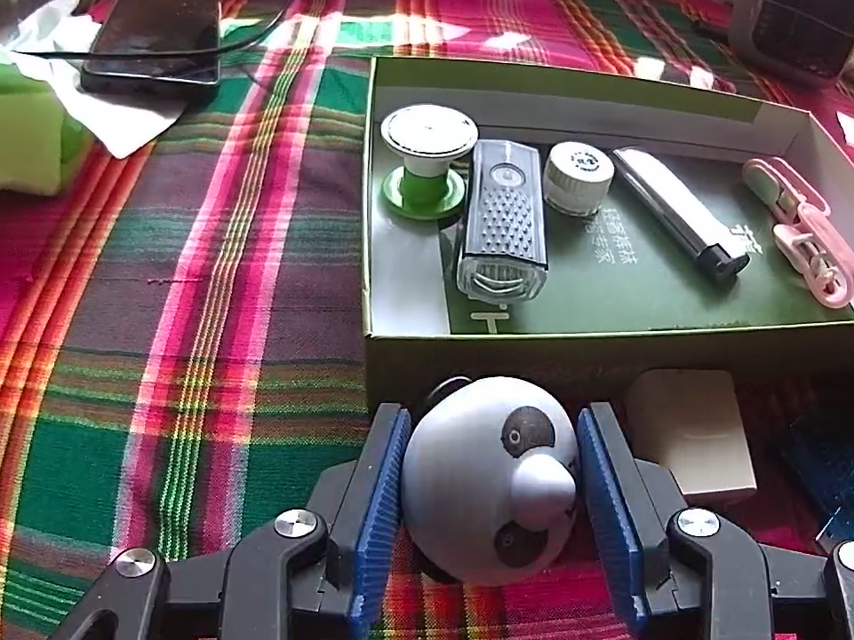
<question>For a person standing where the camera is and facing the same way, which hand, right or left, is nearer to the silver lighter?</question>
<answer>right</answer>
<question>Which direction would be a mistaken instruction for sliding from the white block near column 697, row 430 over to the phone in this image, right or left?</question>
<answer>right</answer>
<question>Assuming they are the same real size, which would fill more of this camera's frame, the phone or the white round panda toy?</question>
<answer>the white round panda toy</answer>
<question>Which way should I push the green-and-white spool to get it closer to the silver lighter: left or right, from the camera's view?</question>
<answer>right</answer>
<question>After mirroring the image horizontally, which of the two has the smaller x coordinate, the phone or the green-and-white spool?</question>
<answer>the green-and-white spool</answer>
<question>If the arm adds an item to the left end of the row formed by the white round panda toy and the white block near column 697, row 430, which one does it go next to, the white block near column 697, row 430 or the white round panda toy?</question>
<answer>the white round panda toy</answer>
